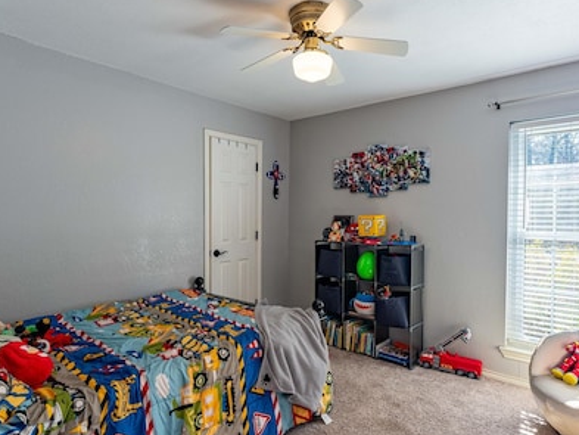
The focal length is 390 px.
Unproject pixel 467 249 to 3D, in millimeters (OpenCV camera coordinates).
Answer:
(1557, 283, 3303)

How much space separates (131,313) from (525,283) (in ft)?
9.89

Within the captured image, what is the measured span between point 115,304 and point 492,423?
275 centimetres

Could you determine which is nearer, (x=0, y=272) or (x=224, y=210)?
(x=0, y=272)

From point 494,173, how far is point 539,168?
1.07 feet

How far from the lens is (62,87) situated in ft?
9.11

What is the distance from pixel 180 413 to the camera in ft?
6.16

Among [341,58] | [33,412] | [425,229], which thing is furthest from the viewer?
[425,229]

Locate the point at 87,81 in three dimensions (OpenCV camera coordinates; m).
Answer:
(-1.48, -1.00, 2.90)

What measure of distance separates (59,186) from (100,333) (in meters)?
1.12

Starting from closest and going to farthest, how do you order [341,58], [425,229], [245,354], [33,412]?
[33,412] → [245,354] → [341,58] → [425,229]

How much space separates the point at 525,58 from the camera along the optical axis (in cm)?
272

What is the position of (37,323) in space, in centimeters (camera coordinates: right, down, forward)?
(-152, 64, 237)

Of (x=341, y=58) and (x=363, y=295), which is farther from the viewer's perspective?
(x=363, y=295)

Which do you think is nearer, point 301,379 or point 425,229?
point 301,379

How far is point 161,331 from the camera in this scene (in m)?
2.36

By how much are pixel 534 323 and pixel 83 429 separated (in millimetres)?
3110

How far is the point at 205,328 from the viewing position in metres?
2.40

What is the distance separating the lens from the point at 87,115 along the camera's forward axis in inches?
115

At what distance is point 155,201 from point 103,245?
56cm

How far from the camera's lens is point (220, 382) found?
205 centimetres

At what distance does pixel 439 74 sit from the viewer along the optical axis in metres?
3.07

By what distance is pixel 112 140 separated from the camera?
3.06 metres
